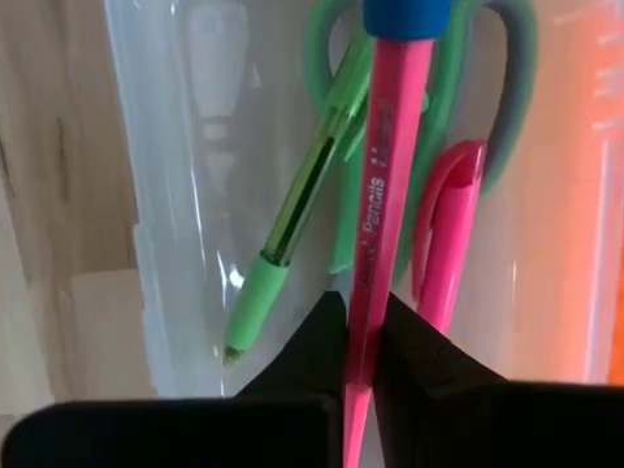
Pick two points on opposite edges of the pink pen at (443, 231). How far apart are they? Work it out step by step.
Actual size: about 1.6 cm
Endpoints: (416, 226), (468, 237)
Apparent size = sqrt((468 - 416)^2 + (237 - 226)^2) = 53 px
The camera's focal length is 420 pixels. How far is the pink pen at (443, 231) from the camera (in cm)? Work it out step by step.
Depth = focal length * actual size / apparent size = 420 * 1.6 / 53 = 12.7 cm
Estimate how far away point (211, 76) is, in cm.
12.9
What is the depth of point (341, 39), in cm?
12.7
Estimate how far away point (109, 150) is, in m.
0.134
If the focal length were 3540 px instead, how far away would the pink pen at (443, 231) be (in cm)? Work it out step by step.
Depth = focal length * actual size / apparent size = 3540 * 1.6 / 53 = 106.9 cm
